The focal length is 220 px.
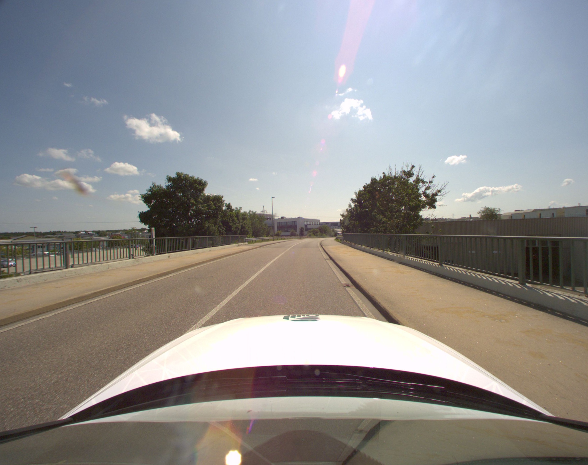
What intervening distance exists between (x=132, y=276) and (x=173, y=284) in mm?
1717

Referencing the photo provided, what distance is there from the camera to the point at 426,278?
5964mm

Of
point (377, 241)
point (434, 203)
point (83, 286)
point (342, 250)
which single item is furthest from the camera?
point (434, 203)

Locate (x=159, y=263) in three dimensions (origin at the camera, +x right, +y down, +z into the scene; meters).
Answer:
(-6.33, 1.46, 10.02)

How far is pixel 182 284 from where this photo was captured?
6466mm

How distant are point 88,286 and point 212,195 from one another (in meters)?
22.2

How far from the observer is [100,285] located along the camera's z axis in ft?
19.3

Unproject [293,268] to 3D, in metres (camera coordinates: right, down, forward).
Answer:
(-0.21, 1.57, 9.52)

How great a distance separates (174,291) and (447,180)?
66.2 ft

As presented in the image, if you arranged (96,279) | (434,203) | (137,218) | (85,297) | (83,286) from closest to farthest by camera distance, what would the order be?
(85,297) < (83,286) < (96,279) < (434,203) < (137,218)

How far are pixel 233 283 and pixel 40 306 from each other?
152 inches

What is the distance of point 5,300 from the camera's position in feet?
15.0

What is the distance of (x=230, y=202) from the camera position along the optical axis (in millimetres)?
28653

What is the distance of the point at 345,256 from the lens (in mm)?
11983

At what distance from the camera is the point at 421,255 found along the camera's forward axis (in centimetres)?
776

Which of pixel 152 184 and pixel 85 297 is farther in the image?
pixel 152 184

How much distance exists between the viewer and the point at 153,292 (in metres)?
5.69

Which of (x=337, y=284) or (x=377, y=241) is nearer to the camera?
(x=337, y=284)

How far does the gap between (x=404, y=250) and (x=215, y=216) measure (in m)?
22.4

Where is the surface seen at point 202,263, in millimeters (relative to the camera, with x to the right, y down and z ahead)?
(-4683, 1531, 10736)

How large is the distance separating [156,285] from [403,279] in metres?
7.04

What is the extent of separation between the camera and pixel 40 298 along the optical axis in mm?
4741
